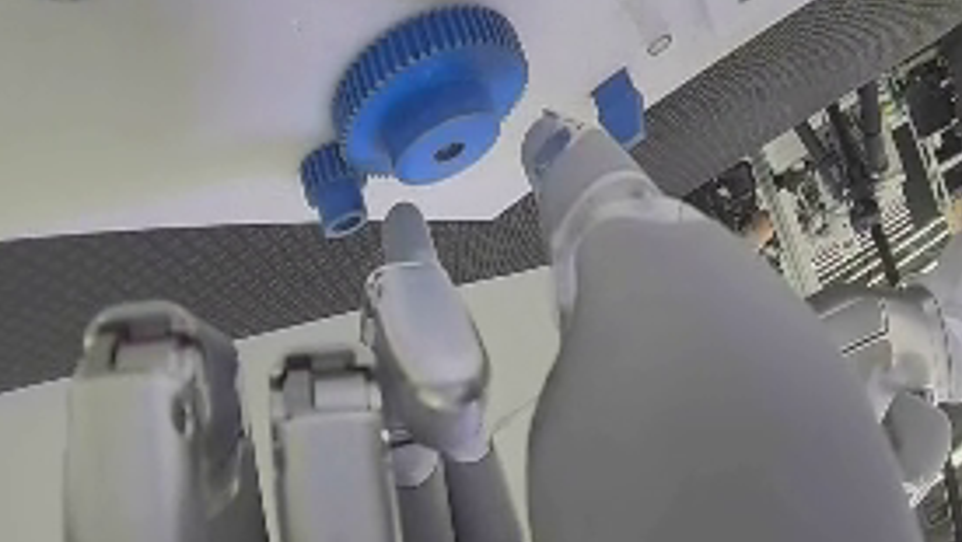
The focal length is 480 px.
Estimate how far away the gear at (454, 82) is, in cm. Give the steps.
True span ≈ 5.7 cm
Opposite edges: (345, 148), (519, 44)
Span in pixels = √((519 − 345)² + (148 − 44)²) = 203 px
Depth = focal length × true span / span in pixels = 480 × 5.7 / 203 = 13.5 cm
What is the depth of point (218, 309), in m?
0.225
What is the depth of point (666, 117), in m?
0.302
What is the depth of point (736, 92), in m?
0.319
